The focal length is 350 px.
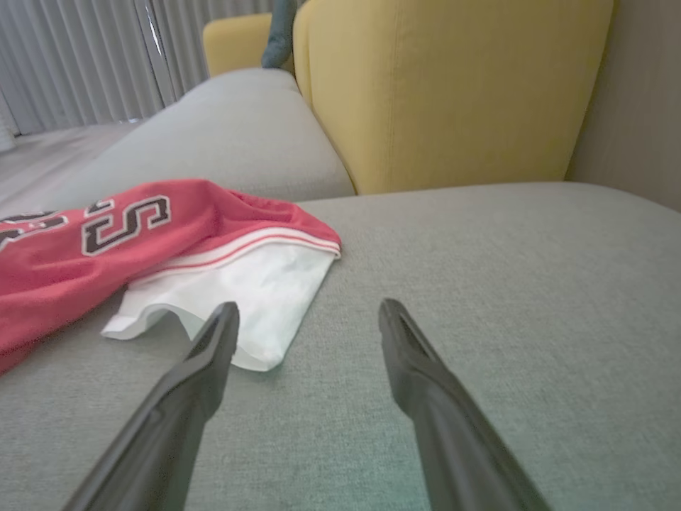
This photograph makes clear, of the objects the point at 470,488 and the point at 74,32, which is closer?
the point at 470,488

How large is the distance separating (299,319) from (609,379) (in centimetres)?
16.3

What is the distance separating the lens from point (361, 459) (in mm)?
144

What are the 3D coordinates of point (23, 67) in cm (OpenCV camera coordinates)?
(-282.9, -170.2, 289.5)

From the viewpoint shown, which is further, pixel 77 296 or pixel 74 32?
pixel 74 32

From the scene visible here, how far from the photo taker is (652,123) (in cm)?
46.4

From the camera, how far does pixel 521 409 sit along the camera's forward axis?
0.17 m

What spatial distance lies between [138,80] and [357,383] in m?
3.90

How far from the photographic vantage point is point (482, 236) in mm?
304

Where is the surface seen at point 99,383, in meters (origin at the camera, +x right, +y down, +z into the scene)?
(-0.131, 0.070, 0.172)

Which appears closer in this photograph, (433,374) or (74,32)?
(433,374)

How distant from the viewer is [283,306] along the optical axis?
213 millimetres

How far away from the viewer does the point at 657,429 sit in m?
0.16

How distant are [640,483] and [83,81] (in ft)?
13.72

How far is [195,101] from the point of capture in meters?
1.27

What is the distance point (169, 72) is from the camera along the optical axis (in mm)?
3173

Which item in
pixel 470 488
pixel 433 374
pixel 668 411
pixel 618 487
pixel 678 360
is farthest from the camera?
pixel 678 360

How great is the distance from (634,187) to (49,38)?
13.613 ft

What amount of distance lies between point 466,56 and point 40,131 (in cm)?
420.0

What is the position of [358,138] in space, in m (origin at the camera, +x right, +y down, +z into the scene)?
(0.028, -0.192, 0.602)

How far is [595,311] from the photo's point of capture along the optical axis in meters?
0.22

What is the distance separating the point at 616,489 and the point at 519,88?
47.9 centimetres

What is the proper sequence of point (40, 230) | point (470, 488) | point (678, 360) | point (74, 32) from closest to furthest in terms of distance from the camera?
1. point (470, 488)
2. point (678, 360)
3. point (40, 230)
4. point (74, 32)
